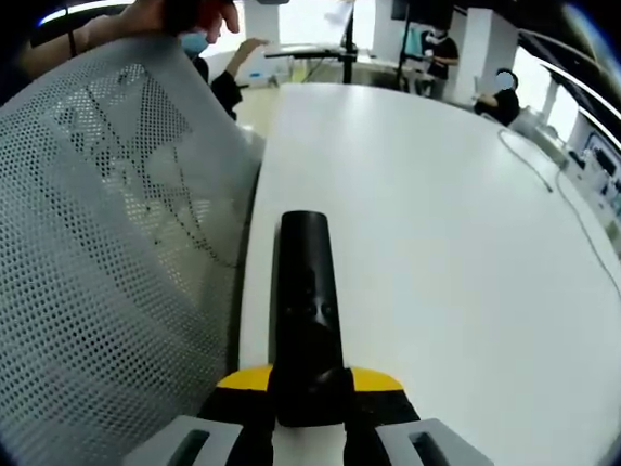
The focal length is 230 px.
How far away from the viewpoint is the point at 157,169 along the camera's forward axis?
138mm

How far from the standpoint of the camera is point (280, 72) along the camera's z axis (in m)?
2.917

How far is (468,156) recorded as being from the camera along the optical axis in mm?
321

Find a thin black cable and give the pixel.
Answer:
(579, 227)

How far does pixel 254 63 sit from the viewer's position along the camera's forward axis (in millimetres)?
2938

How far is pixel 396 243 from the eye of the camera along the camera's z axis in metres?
0.181

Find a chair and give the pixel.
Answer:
(80, 248)

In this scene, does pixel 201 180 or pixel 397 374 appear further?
pixel 201 180

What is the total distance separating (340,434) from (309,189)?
0.204m

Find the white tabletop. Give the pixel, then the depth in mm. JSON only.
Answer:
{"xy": [438, 259], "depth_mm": 172}

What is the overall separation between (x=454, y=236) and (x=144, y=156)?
10.66 inches

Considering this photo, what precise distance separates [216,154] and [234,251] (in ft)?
0.315

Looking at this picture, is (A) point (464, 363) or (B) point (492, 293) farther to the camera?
(B) point (492, 293)

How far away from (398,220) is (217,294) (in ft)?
0.550

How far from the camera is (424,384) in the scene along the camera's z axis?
10.7 cm

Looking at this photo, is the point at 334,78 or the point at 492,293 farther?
the point at 334,78

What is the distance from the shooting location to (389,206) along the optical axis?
21.2 centimetres

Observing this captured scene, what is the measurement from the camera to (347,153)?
0.277 meters

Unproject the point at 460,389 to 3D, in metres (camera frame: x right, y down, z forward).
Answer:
(0.101, 0.100, 0.101)

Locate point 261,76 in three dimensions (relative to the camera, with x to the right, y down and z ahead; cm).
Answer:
(-80.1, -267.6, 315.6)
